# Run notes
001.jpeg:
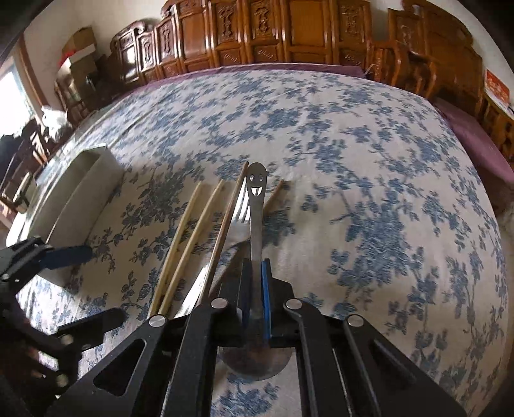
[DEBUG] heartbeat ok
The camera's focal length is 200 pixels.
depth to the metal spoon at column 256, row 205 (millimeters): 162
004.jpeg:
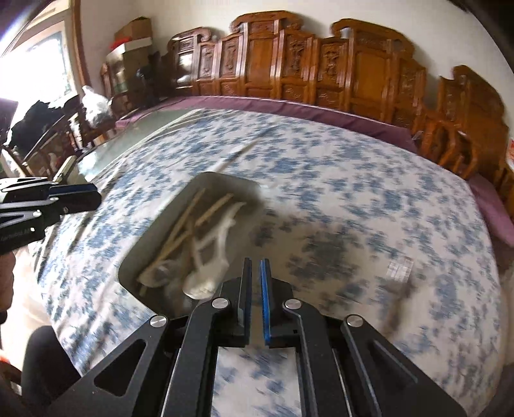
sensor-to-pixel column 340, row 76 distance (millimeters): 856
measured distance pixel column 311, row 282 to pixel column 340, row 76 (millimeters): 1177
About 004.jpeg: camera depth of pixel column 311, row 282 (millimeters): 226
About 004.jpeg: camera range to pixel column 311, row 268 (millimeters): 238
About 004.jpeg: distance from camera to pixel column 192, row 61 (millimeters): 1187
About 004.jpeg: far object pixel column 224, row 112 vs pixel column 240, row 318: pixel column 224, row 112
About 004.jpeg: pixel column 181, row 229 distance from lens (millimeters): 273
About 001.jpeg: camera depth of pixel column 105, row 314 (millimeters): 87
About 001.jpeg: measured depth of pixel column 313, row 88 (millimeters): 318
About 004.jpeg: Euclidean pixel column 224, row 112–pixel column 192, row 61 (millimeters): 1139
